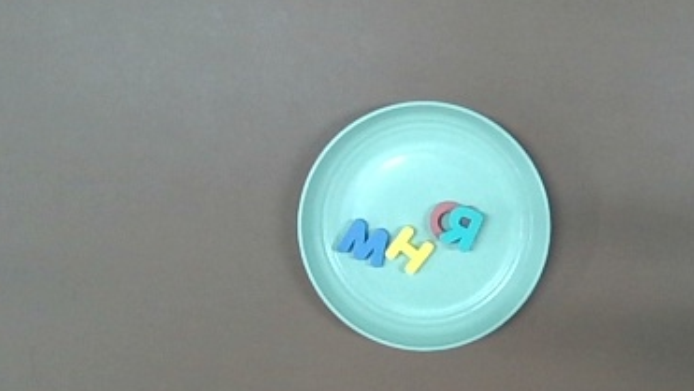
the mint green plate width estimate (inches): 7.8
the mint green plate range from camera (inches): 23.0
